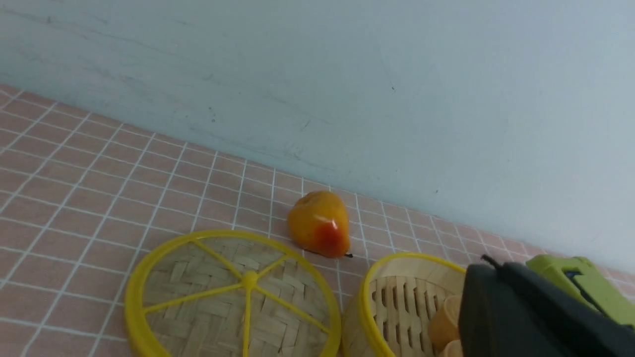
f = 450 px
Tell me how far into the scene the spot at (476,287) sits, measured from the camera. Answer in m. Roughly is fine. 0.10
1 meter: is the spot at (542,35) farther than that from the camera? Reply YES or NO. NO
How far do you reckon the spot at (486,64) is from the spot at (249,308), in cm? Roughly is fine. 49
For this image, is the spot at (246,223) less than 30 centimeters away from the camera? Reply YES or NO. NO
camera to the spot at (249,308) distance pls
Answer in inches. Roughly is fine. 17
